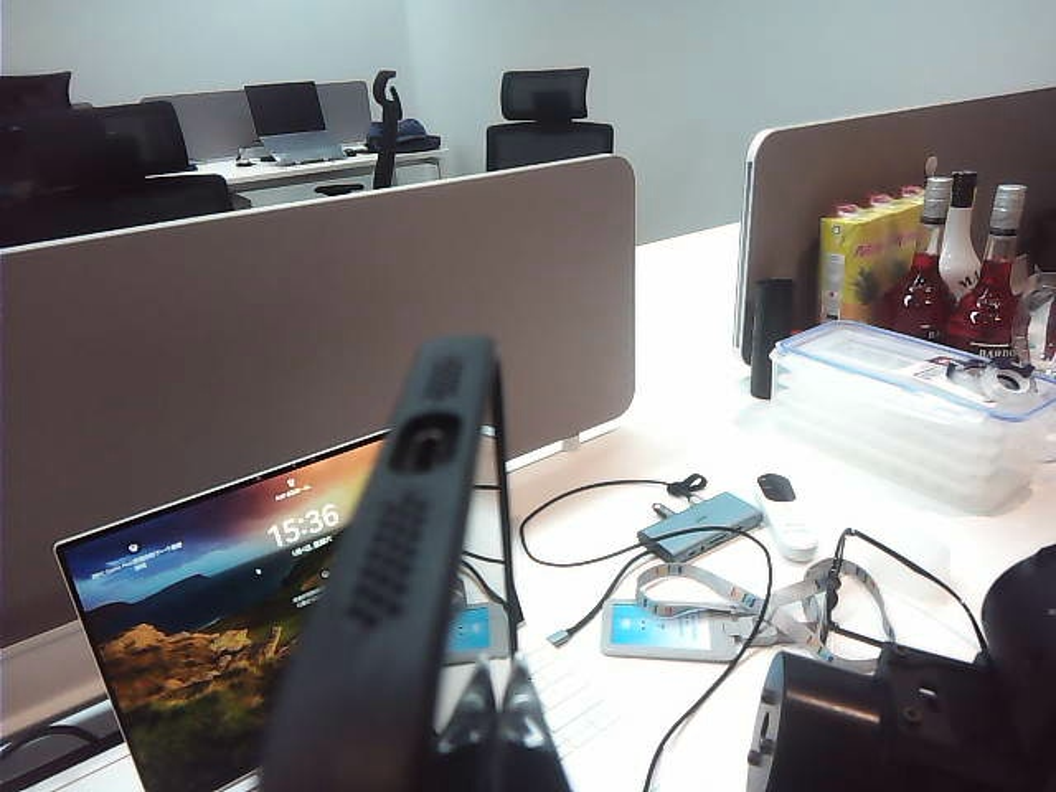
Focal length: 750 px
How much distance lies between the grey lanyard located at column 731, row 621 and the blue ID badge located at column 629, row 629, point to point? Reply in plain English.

The real-world distance between the grey lanyard located at column 731, row 621 and the blue ID badge located at column 629, row 629 is approximately 87 mm.

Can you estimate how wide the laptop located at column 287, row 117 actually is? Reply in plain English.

The real-world width of the laptop located at column 287, row 117 is close to 355 mm.

